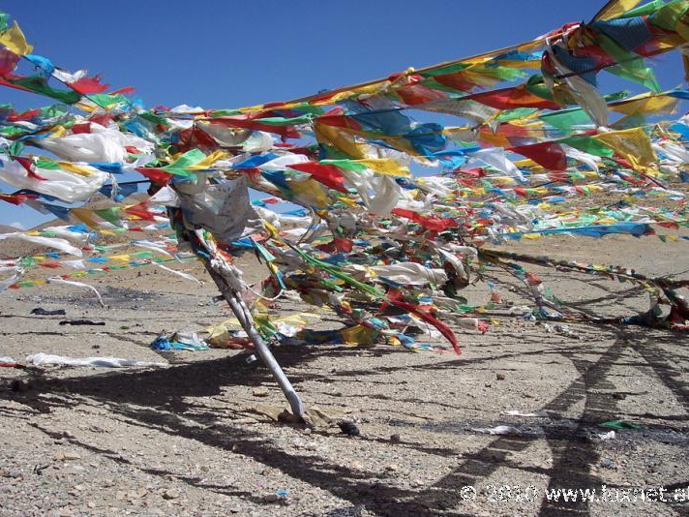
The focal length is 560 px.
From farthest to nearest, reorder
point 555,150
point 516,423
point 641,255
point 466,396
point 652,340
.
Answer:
point 641,255 → point 652,340 → point 466,396 → point 516,423 → point 555,150

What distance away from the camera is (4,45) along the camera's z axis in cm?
255

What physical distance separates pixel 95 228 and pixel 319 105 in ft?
6.28

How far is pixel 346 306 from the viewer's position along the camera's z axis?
5.57m

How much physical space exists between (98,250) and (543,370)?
17.2 feet

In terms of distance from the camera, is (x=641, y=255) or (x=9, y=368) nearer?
(x=9, y=368)

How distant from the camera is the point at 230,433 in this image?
3.22m

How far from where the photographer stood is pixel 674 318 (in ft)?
24.7

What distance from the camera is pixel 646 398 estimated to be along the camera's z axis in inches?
168

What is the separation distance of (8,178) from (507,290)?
10570 mm

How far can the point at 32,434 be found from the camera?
2.91m

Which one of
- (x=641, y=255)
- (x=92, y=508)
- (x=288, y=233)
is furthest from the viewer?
(x=641, y=255)

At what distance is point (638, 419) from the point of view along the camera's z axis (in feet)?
12.1

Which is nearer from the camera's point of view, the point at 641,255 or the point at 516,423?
the point at 516,423

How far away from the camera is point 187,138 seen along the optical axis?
11.5 feet

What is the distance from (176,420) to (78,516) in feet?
4.42

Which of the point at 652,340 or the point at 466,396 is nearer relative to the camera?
the point at 466,396

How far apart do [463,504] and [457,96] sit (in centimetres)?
179

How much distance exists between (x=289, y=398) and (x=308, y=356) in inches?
85.6

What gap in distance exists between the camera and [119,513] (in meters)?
2.14

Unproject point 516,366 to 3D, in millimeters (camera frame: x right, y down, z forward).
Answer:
(1611, 1012, 5297)

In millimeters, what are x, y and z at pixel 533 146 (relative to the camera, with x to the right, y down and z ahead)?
(878, -519, 2621)

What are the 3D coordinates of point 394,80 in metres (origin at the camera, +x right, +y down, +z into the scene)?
(0.24, -0.84, 2.68)
